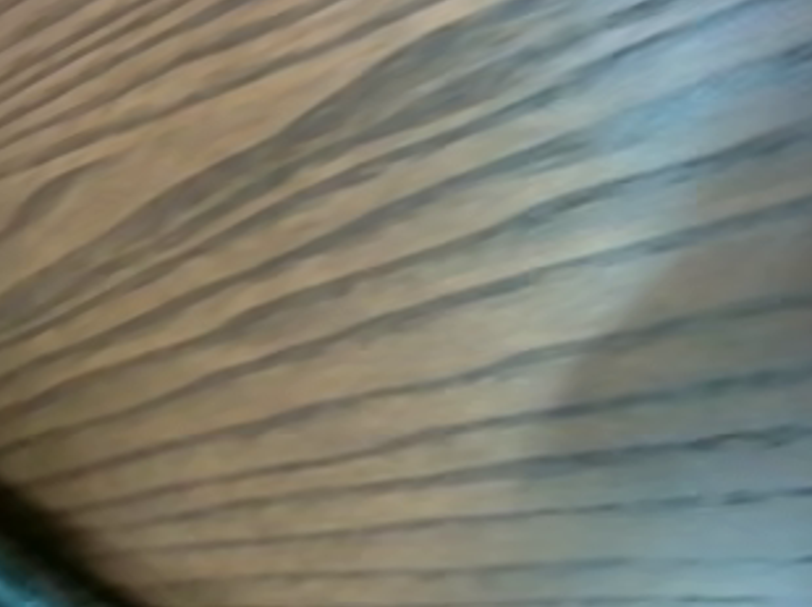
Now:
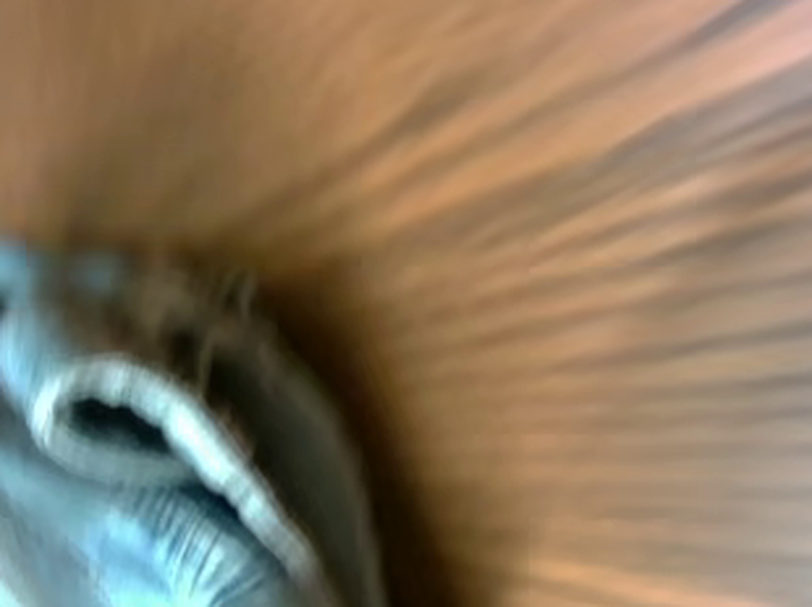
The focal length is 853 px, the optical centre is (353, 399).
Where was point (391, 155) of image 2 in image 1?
out of view
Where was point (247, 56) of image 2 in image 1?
out of view
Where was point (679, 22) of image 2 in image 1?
out of view
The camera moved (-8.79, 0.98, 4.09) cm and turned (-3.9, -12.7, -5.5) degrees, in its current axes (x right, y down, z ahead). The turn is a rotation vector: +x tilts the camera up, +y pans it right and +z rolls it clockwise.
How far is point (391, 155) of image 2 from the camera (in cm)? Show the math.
Match in image 1: out of view, so can't triangulate
Depth by eye ≈ 20.3 cm
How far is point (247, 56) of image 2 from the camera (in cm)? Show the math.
Match in image 1: out of view, so can't triangulate
Depth by eye ≈ 22.3 cm
